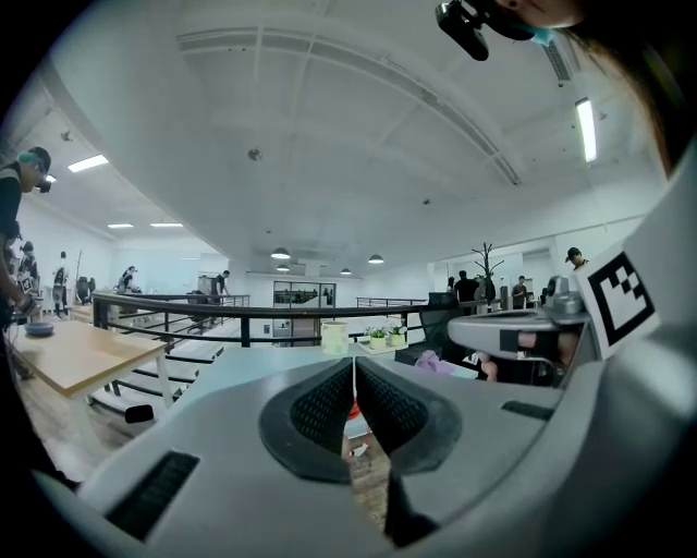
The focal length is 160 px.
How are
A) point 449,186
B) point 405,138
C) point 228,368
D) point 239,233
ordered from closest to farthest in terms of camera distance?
1. point 228,368
2. point 405,138
3. point 449,186
4. point 239,233

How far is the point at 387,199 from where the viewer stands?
11.970 feet

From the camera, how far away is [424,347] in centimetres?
85.4

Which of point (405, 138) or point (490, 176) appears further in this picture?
point (490, 176)

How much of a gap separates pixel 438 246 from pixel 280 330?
687.9 cm

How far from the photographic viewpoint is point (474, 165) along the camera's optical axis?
7.691ft

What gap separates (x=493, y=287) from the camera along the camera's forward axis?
5.120ft

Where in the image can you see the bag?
[351,413]

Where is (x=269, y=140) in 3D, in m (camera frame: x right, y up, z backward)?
(-1.271, 2.145, -1.987)

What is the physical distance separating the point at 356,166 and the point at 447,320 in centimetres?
292.4

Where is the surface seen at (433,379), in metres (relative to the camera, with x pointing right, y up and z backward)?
(0.041, -0.051, -0.069)

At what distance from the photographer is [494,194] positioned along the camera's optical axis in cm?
294.5

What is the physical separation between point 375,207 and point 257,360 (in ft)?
13.151

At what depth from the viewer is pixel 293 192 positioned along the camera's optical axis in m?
3.241

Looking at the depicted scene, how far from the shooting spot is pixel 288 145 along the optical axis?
2.158 metres

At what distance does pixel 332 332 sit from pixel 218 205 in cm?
335.4

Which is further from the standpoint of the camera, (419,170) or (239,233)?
(239,233)

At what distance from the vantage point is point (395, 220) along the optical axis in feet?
14.490
